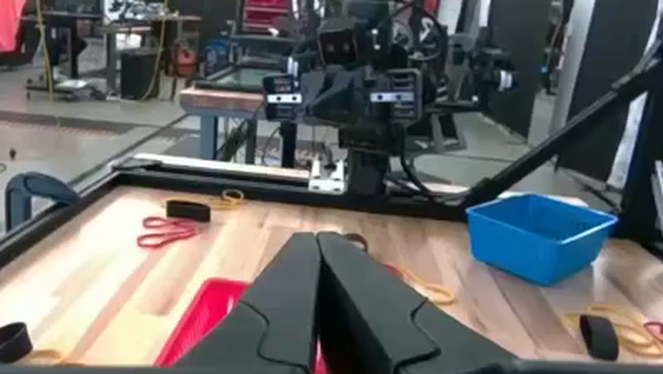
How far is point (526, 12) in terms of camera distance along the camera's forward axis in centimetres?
449.5

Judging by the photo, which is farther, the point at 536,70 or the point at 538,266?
the point at 536,70

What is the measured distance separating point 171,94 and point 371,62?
199.56 inches

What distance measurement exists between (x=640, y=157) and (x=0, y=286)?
767mm

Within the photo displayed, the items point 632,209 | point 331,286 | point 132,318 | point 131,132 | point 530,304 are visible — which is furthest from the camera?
point 131,132

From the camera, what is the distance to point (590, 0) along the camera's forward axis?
4.072 meters

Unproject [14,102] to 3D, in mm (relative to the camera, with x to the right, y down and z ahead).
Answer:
(-3109, -822, 4944)

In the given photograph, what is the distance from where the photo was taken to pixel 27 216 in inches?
25.26

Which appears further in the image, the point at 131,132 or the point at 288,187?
the point at 131,132

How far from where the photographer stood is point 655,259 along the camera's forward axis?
0.718m

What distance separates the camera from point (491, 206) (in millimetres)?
695

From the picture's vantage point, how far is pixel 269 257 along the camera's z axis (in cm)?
60.1

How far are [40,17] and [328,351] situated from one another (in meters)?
5.488

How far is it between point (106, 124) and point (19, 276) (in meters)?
4.521

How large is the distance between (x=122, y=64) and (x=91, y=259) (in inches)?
198.42

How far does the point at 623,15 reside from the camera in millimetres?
3708

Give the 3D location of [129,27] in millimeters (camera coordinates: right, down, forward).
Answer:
(-1875, -1477, 4779)

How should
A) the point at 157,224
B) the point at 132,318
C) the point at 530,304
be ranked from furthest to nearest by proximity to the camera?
1. the point at 157,224
2. the point at 530,304
3. the point at 132,318

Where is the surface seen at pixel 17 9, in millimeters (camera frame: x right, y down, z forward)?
(-2833, -1604, 4518)

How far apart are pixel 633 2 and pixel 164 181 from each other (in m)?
3.821

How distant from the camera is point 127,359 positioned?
39.9 cm

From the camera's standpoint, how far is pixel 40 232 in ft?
1.868

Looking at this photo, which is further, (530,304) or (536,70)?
(536,70)
